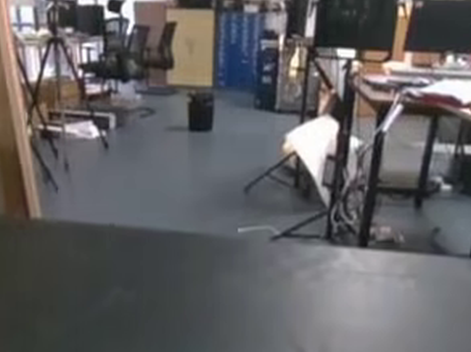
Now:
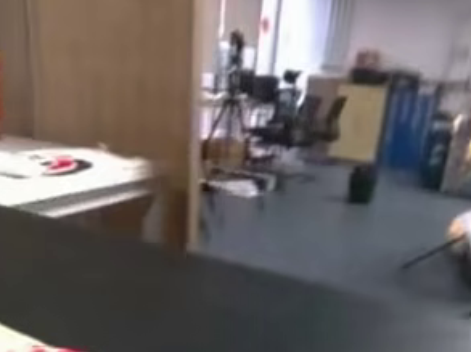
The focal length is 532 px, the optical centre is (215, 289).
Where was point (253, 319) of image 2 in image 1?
[73, 267]
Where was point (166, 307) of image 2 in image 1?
[1, 270]
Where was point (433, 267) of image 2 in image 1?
[271, 184]
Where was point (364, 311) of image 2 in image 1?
[160, 246]
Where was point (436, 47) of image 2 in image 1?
out of view
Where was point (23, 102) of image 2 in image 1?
out of view
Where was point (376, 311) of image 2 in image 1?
[170, 244]
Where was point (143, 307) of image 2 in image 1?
out of view
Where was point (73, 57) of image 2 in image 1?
out of view
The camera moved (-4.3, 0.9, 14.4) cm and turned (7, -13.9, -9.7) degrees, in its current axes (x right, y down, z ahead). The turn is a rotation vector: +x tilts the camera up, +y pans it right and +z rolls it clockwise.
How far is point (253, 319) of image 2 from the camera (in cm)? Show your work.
Match in image 1: (73, 267)
Lens distortion: small
Corrected for the turn = (73, 267) rotated by (-7, 13.9, 9.7) degrees = (205, 320)
Disparity in x = 205 - 253 = -48 px
Pixels from centre = 205 - 215 = -10 px
Depth = (focal length * move right - pixels from centre * move ahead) / disparity = (532 * (-4.3) - (-10) * 14.4) / (-48) = (-2287.6 - (-144)) / (-48) = -2143.6 / (-48) = 44.7 cm
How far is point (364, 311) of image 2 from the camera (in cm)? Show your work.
Match in image 1: (160, 246)
Lens distortion: small
Corrected for the turn = (160, 246) rotated by (-7, 13.9, 9.7) degrees = (292, 313)
Disparity in x = 292 - 364 = -72 px
Pixels from centre = 292 - 215 = 77 px
Depth = (focal length * move right - pixels from centre * move ahead) / disparity = (532 * (-4.3) - 77 * 14.4) / (-72) = (-2287.6 - 1108.8) / (-72) = -3396.4 / (-72) = 47.2 cm
